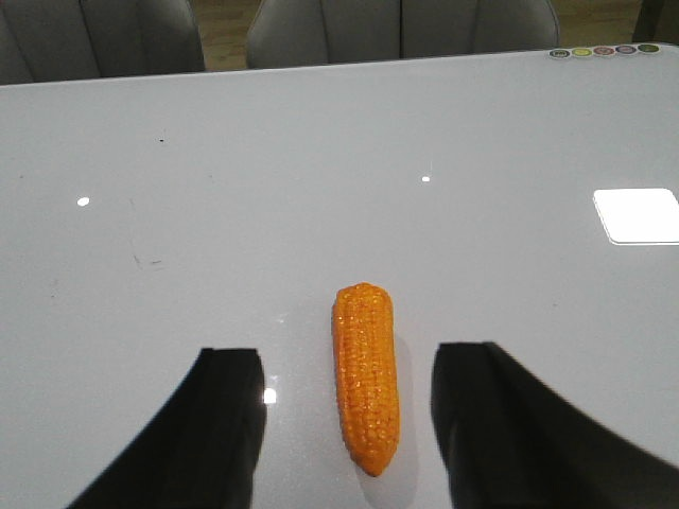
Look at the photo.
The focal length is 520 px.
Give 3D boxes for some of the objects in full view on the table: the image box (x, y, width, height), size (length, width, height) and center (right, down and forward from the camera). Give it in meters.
- orange toy carrot: [332, 283, 68, 193]; [0.126, 0.042, 0.044]; [0.019, 0.084, 0.361] m

